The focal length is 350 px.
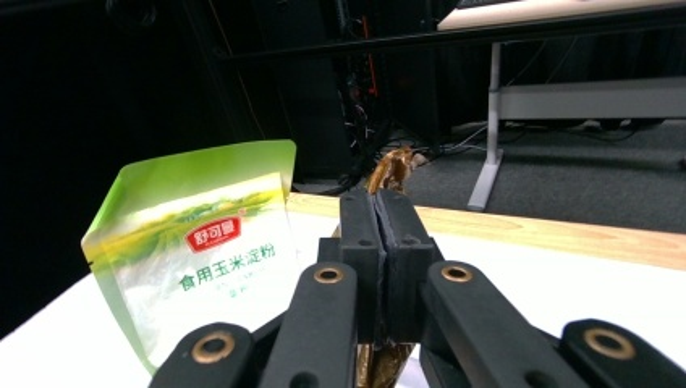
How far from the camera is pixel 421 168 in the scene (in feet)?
5.950

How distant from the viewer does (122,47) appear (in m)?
1.124

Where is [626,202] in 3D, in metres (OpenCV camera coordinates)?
(1.080, 0.029, 1.317)

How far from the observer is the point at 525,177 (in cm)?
156.6

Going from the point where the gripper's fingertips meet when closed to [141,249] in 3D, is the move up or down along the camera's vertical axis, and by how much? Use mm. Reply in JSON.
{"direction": "down", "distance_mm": 28}

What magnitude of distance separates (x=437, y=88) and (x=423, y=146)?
40.0cm

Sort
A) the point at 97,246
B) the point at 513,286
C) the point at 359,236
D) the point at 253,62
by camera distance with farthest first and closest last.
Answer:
the point at 253,62, the point at 513,286, the point at 97,246, the point at 359,236

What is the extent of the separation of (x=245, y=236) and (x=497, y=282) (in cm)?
24.4

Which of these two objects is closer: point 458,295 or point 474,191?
point 458,295

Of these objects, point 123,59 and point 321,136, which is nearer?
point 123,59

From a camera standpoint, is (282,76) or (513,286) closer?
(513,286)

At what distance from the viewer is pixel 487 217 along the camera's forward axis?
449mm

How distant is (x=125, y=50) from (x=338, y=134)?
902mm

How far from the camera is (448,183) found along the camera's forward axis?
165.7cm

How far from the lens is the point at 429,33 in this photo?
0.967 metres

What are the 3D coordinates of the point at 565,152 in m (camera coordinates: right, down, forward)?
(1.074, -0.203, 1.672)

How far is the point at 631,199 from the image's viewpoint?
4.358 ft

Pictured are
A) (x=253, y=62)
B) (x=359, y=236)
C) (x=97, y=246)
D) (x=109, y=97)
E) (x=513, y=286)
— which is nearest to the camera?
(x=359, y=236)

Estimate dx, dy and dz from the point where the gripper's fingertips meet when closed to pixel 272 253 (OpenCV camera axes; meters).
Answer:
(-0.063, 0.037, 0.164)

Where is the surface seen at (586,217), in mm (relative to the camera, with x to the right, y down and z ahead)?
(908, 83, 1291)

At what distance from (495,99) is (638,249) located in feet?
4.169

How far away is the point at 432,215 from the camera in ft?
1.548

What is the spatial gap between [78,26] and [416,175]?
4.671 ft

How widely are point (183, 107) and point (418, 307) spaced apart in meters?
1.438

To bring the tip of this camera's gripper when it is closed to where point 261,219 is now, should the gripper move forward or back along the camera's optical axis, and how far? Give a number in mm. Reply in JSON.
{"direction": "forward", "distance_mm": 166}

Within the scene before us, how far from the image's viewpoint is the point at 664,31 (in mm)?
1445

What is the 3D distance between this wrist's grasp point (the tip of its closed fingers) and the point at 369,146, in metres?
1.835
